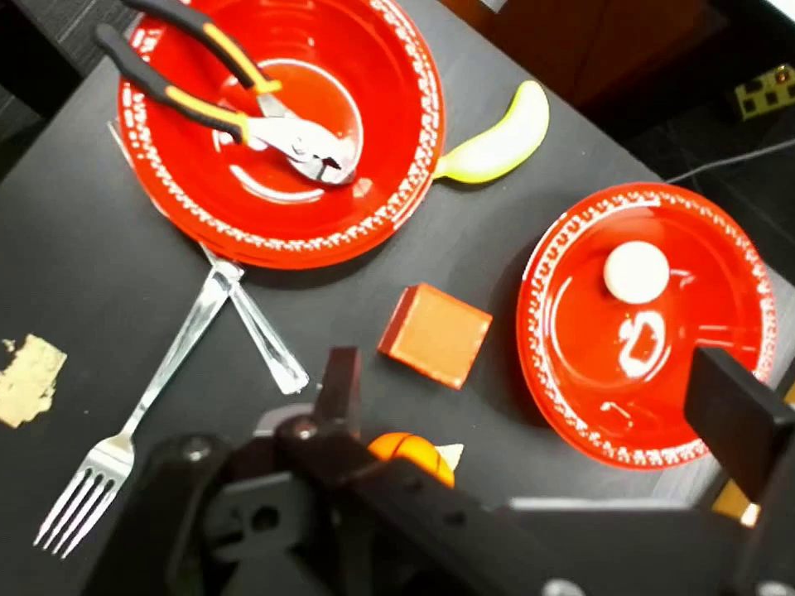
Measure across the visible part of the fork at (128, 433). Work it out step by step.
True size ≈ 19.0 cm
Opposite edges: (51, 550), (231, 280)
Apparent size = sqrt((231 - 51)^2 + (550 - 280)^2) = 324 px
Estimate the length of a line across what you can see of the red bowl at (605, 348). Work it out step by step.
True size ≈ 17.8 cm
Opposite edges: (554, 429), (729, 218)
Apparent size = sqrt((729 - 554)^2 + (429 - 218)^2) = 274 px
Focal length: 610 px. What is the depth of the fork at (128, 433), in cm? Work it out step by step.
Distance = focal length * true size / apparent size = 610 * 19.0 / 324 = 35.8 cm
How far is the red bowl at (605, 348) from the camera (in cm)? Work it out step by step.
Distance = focal length * true size / apparent size = 610 * 17.8 / 274 = 39.6 cm
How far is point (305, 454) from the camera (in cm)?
10.7
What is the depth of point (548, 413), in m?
0.366
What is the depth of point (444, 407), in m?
0.407
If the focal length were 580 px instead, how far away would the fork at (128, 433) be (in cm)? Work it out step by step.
Distance = focal length * true size / apparent size = 580 * 19.0 / 324 = 34.0 cm
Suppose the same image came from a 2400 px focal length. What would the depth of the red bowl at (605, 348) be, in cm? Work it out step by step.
Distance = focal length * true size / apparent size = 2400 * 17.8 / 274 = 155.9 cm
